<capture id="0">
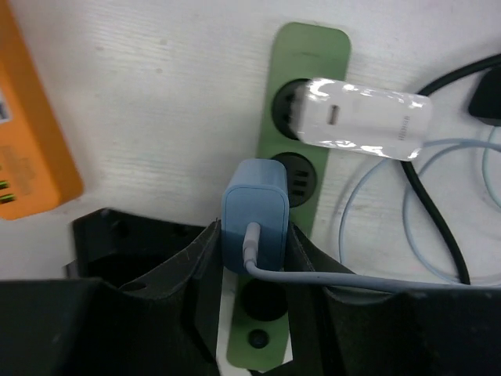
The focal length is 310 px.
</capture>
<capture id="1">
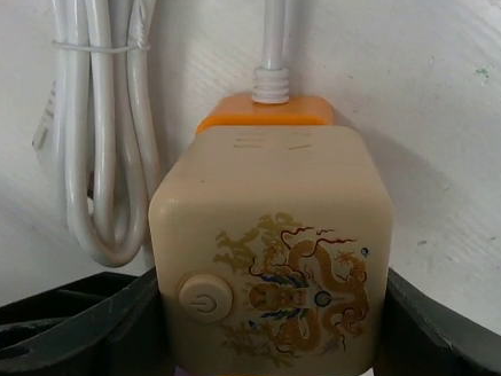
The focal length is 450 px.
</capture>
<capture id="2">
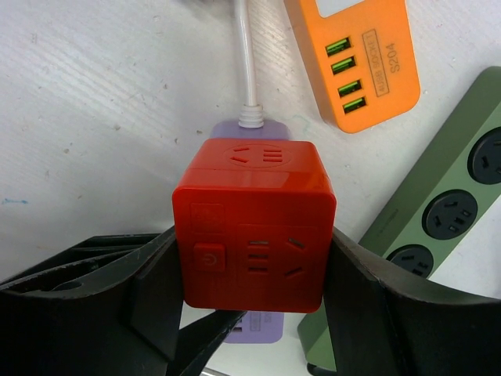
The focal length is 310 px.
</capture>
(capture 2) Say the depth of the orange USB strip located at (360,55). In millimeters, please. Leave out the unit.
154
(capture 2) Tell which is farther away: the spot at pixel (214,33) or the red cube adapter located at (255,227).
spot at pixel (214,33)
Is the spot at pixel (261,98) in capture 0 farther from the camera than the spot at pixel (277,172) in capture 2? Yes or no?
Yes.
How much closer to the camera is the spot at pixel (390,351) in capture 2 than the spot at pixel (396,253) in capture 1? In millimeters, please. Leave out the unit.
118
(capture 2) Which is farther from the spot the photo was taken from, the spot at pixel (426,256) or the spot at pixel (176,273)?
spot at pixel (426,256)
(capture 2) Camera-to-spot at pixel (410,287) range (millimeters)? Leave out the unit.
76
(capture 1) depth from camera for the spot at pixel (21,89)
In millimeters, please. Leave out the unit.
218
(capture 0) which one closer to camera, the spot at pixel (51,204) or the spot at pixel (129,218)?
spot at pixel (129,218)
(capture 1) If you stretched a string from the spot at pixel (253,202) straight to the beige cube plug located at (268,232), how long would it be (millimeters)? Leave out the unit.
8
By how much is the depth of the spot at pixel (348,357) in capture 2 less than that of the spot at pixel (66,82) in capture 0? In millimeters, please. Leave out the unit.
111
